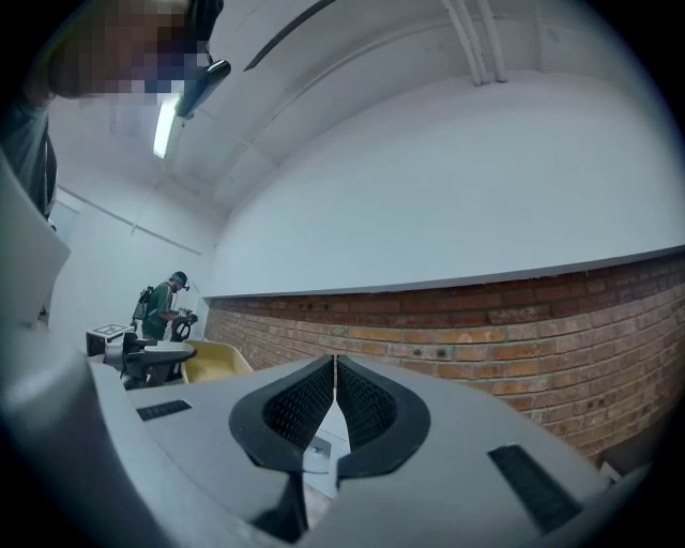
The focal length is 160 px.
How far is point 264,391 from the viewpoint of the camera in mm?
61

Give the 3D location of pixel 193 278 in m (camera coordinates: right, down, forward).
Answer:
(-2.529, 0.090, 2.186)

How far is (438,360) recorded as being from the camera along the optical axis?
482mm

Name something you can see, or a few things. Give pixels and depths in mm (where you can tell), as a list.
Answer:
- container (215,362): 253 mm
- person (165,306)

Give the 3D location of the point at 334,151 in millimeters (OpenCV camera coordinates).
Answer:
(-59, -970, 1108)

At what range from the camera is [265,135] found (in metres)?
1.452

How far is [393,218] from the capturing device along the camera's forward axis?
60.9 cm

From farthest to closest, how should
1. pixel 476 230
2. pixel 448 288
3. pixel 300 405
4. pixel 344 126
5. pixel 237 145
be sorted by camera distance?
pixel 237 145 > pixel 344 126 > pixel 448 288 > pixel 476 230 > pixel 300 405

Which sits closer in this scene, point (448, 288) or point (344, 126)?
point (448, 288)

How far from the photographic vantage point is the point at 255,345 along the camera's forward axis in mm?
1112

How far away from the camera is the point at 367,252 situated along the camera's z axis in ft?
2.061

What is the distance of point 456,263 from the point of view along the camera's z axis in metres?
0.430

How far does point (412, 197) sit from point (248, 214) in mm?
1949

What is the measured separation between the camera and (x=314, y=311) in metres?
0.880

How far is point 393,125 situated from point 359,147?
277mm

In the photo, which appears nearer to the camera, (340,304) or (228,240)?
(340,304)

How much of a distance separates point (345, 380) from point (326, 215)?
86.0cm

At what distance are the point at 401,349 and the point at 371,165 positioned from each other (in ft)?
3.024
